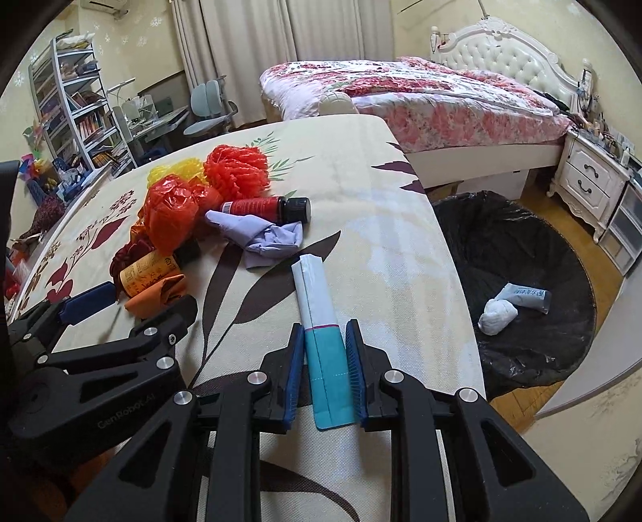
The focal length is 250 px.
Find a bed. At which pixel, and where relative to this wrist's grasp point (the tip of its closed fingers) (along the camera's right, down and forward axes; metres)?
[421, 96], offset (0.303, -0.575, 0.454)

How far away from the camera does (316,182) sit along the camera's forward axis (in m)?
0.22

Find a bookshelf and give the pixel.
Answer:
(76, 109)

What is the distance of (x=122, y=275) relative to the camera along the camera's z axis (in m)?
0.14

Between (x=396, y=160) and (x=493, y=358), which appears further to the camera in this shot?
(x=396, y=160)

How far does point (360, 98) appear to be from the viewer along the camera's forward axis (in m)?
0.56

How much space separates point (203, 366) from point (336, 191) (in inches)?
6.62

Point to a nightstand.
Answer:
(594, 181)

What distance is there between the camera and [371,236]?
6.60 inches

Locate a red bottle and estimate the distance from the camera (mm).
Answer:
(265, 207), 166 mm

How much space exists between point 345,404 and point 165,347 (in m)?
0.08

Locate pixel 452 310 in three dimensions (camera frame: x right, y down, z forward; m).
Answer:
(0.075, 0.024, 0.129)

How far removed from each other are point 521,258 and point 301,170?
1.126 ft

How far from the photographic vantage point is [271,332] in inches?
5.03

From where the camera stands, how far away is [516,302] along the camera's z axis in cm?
26.1

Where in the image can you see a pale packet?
(530, 295)

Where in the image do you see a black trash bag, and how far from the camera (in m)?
(522,257), 0.291 m

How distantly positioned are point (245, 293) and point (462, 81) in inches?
55.35

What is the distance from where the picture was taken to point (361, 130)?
0.31 metres

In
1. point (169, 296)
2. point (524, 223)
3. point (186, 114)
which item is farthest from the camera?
point (186, 114)

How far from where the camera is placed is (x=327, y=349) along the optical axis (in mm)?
110

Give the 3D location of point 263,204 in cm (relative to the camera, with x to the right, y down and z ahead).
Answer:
(-4.3, -4.7, 16.7)

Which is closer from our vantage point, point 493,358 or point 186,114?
point 493,358
